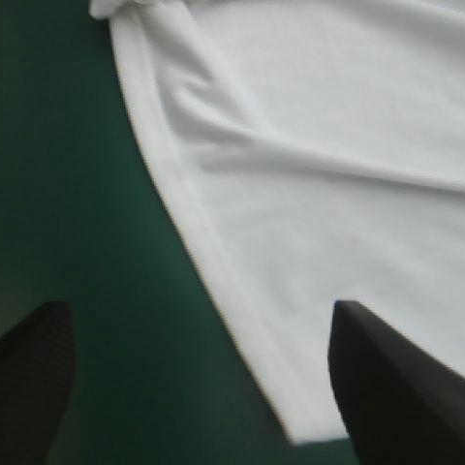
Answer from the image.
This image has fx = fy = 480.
<question>how much do i slide the jaws over and up or down so they're lined up on the white cloth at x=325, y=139</question>
<answer>8.3cm right, 0.2cm up</answer>
<question>Looking at this photo, what's the depth of the white cloth?</question>
<answer>31.7cm</answer>
